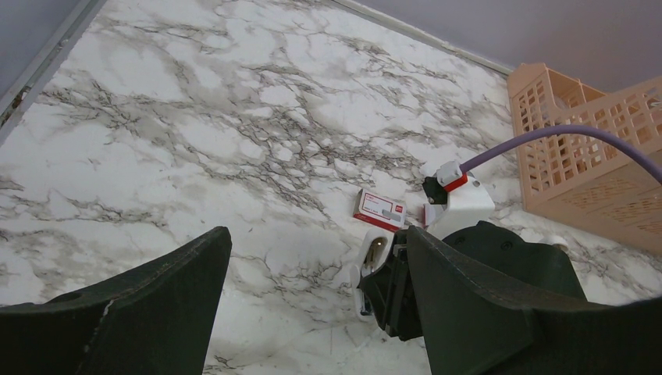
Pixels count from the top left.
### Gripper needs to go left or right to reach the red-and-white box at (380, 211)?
Right

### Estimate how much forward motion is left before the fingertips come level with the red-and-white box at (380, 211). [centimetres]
~19.1 cm

